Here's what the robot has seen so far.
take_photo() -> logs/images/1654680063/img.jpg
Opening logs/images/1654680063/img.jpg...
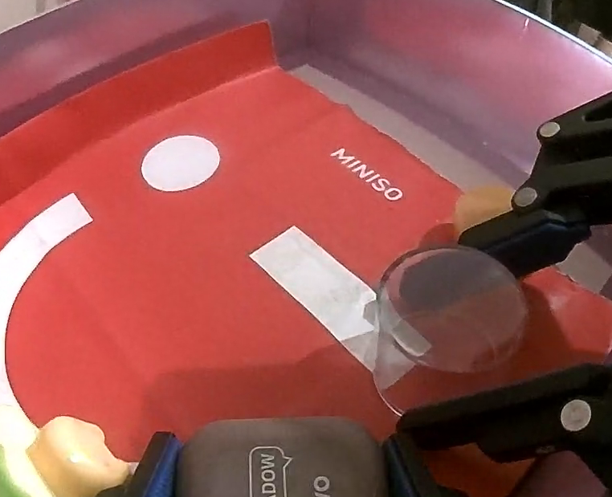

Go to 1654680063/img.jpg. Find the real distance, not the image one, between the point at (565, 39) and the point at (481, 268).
111mm.
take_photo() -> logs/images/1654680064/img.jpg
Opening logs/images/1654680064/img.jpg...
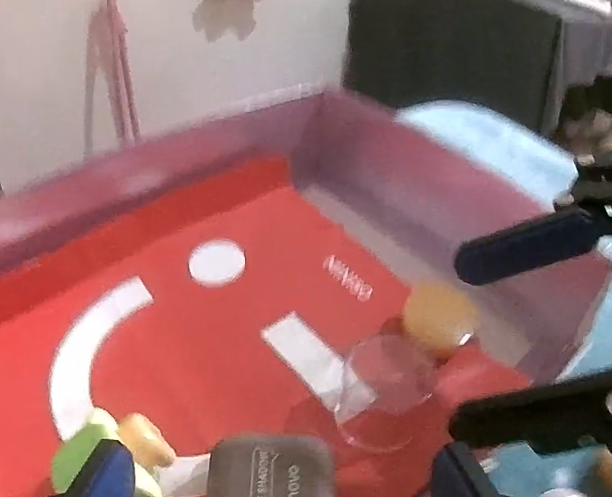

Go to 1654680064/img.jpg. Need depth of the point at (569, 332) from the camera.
238mm.
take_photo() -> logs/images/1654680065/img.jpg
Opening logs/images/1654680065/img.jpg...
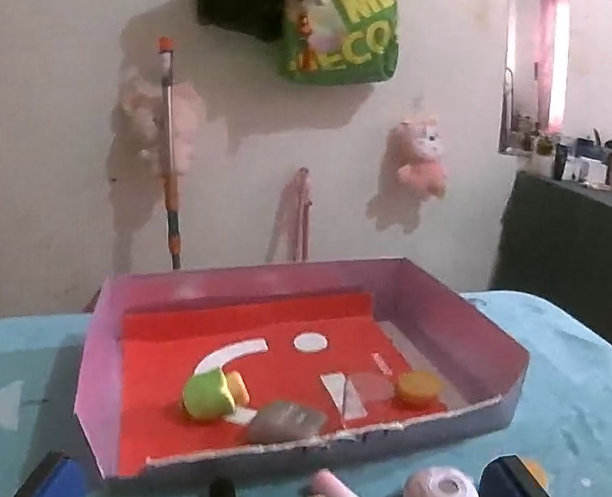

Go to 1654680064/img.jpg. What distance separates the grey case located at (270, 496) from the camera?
160mm.
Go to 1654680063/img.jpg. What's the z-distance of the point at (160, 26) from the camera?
199mm.
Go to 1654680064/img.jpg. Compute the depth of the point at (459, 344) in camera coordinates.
227mm.
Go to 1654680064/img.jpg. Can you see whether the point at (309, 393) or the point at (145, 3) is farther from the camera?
The point at (145, 3).
